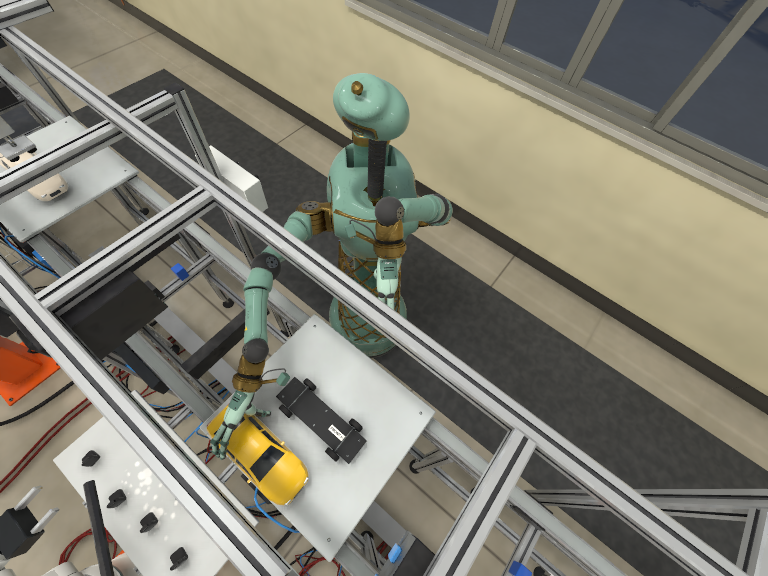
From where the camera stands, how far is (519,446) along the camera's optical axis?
0.442m

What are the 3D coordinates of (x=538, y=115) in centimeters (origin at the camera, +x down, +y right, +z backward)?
(-75.7, 67.8, -160.6)

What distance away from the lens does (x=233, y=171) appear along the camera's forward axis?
0.986 metres

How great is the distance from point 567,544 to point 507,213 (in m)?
1.632

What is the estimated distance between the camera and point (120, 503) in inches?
33.32

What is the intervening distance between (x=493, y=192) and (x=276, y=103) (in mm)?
1845

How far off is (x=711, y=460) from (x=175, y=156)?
97.49 inches

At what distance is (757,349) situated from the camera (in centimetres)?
169.3

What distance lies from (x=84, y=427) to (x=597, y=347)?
2.580 m

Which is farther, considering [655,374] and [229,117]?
[229,117]

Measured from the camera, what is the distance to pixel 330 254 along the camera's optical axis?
2196mm

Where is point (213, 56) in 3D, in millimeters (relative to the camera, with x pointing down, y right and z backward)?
(-1848, -1361, -2921)

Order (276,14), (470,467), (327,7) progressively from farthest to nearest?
(276,14)
(327,7)
(470,467)

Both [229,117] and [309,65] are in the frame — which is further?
[229,117]

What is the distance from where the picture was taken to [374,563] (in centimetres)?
90.8

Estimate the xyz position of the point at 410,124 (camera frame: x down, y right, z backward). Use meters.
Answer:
(-0.941, 0.153, -2.107)

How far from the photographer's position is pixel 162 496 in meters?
0.863

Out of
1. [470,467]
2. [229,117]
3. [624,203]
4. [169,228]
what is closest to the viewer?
[169,228]

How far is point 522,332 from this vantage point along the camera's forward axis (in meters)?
2.025

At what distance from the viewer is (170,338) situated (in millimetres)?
1880

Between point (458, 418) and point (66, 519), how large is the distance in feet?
5.625

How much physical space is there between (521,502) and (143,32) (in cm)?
434.3

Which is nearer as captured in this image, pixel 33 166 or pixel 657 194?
pixel 33 166
